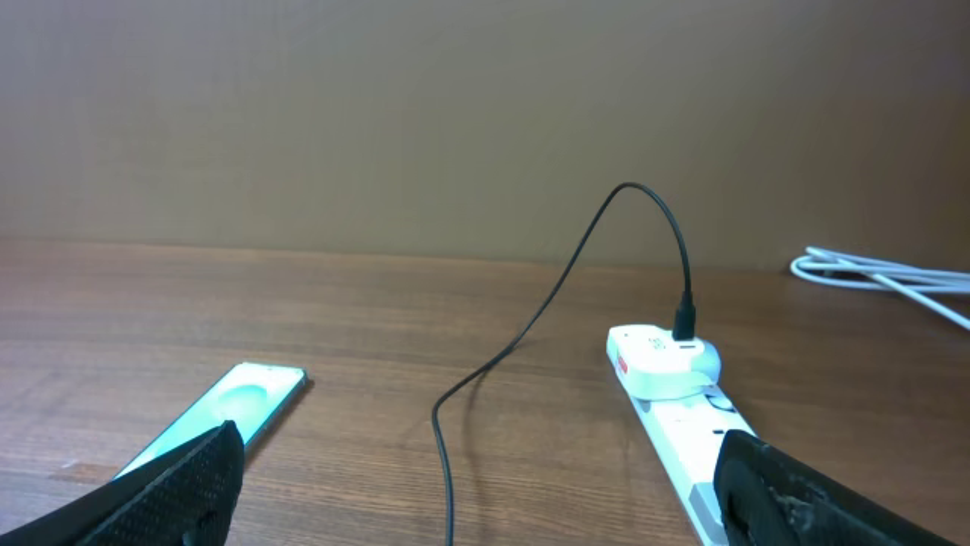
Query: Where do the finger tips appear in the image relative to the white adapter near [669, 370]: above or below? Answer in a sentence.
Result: The finger tips appear below the white adapter near [669, 370] in the image.
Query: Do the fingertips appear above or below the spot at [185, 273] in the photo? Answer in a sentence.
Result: In the photo, the fingertips are below the spot at [185, 273].
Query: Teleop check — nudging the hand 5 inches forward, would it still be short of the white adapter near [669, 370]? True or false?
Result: true
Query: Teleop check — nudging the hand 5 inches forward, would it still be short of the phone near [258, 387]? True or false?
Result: true
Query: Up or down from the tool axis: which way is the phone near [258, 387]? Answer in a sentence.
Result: You'd move down.
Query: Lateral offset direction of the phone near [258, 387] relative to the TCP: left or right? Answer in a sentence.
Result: It's left for the phone near [258, 387].
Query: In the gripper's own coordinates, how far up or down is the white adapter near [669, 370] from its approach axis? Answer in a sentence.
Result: Go 5.3 inches down.
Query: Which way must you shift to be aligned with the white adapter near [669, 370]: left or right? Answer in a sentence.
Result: The answer is right.
